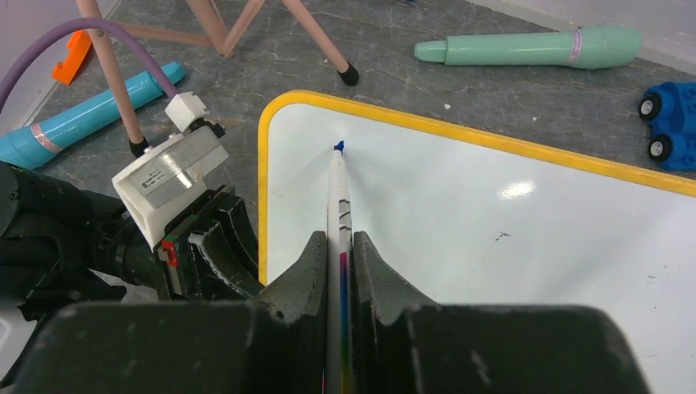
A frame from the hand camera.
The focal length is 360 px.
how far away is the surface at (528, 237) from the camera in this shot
7.0 inches.

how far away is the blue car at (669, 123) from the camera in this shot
14.3 inches.

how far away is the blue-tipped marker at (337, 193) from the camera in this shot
6.1 inches.

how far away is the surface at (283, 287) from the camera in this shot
3.5 inches.

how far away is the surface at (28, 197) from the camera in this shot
7.6 inches.

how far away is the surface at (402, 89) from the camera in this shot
16.5 inches.

